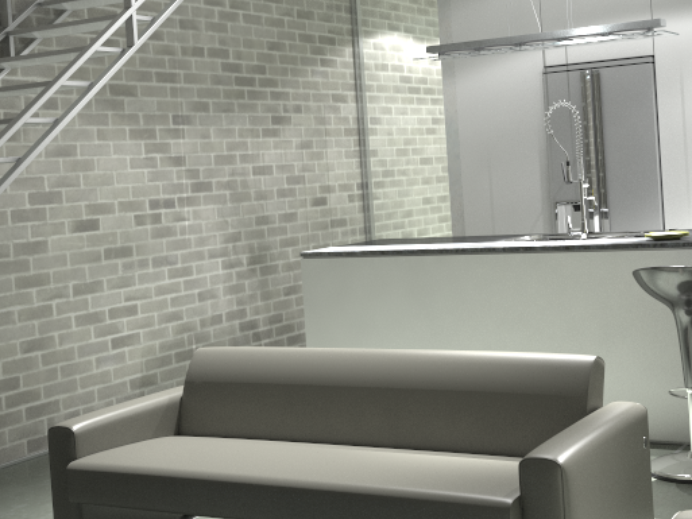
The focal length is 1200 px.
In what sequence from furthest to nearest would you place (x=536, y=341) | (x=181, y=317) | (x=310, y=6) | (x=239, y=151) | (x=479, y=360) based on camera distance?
(x=310, y=6) > (x=239, y=151) > (x=181, y=317) > (x=536, y=341) > (x=479, y=360)

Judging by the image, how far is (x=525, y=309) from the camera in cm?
607

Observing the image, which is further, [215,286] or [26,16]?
[215,286]

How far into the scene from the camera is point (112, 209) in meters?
7.09

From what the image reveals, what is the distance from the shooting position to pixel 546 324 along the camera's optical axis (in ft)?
19.7

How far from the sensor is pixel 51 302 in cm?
668

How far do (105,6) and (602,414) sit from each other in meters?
4.29

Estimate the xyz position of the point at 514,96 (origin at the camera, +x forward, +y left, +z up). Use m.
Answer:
(8.02, -1.14, 1.11)

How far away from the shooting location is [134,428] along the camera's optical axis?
483 cm

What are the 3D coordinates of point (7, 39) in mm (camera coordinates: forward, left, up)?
(6348, 1782, 1161)

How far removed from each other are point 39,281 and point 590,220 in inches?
137

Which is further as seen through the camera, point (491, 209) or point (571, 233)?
point (491, 209)

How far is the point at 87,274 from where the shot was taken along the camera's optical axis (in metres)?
6.91

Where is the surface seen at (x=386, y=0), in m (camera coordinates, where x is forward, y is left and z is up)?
(9.21, -0.31, 2.01)

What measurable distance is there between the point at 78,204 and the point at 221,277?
1366mm

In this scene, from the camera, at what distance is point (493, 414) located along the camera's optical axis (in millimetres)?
4299

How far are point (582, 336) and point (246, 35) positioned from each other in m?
3.52

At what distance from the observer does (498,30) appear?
8.03 m

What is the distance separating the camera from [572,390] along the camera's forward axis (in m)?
4.17

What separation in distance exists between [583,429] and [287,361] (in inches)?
56.1

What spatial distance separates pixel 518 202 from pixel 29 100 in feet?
10.9

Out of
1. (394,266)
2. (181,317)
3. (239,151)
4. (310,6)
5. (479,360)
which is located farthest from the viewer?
(310,6)

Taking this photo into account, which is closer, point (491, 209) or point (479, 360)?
point (479, 360)
